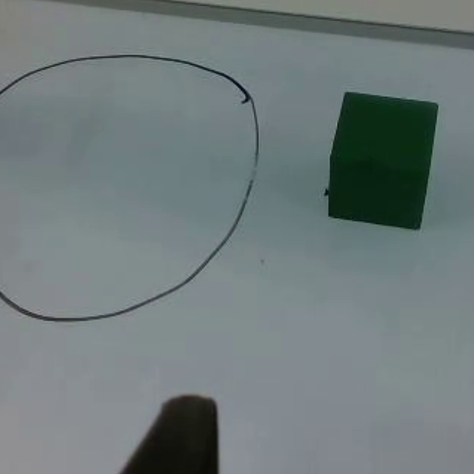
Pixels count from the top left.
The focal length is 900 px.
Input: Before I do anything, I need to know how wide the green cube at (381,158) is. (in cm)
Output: 4.8 cm
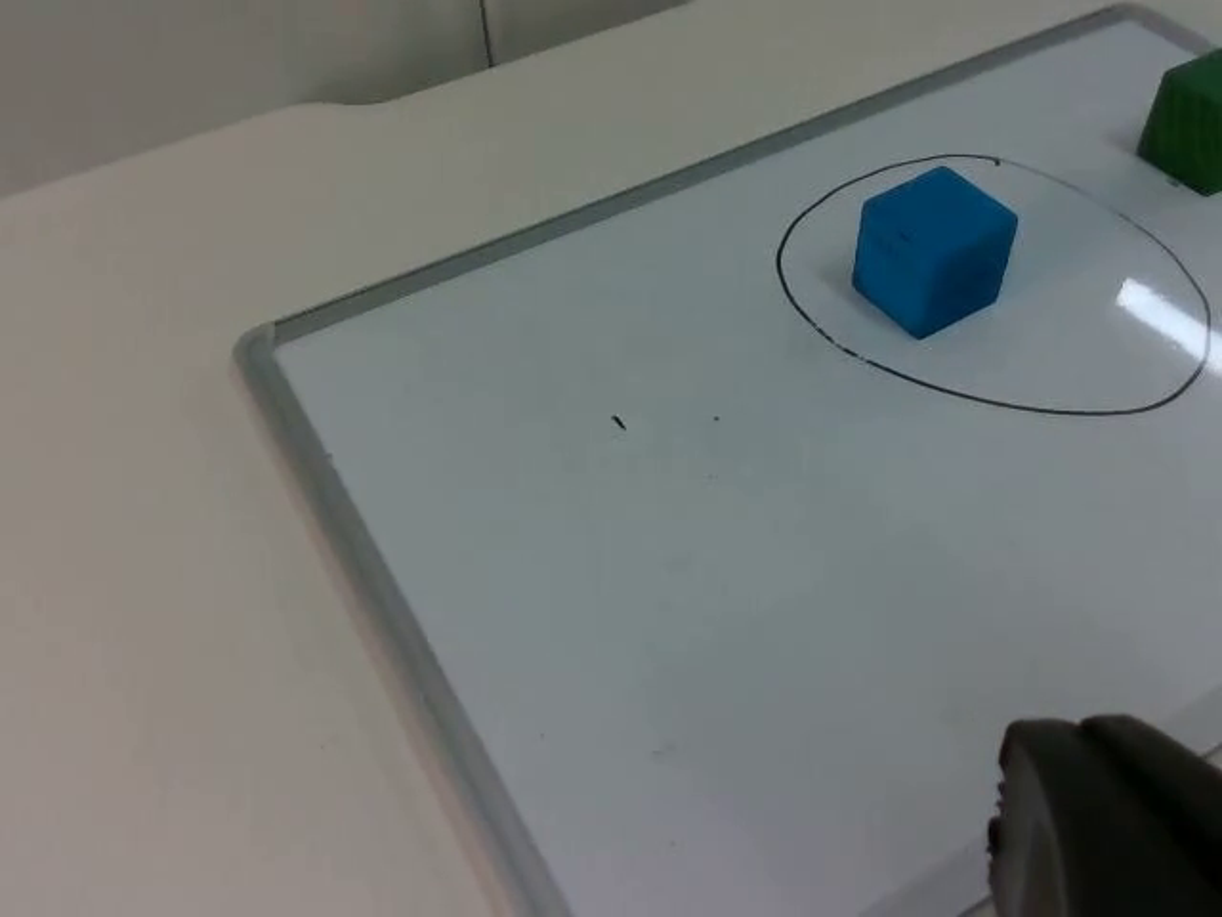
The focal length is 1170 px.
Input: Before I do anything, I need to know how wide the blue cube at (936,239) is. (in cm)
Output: 7.8 cm
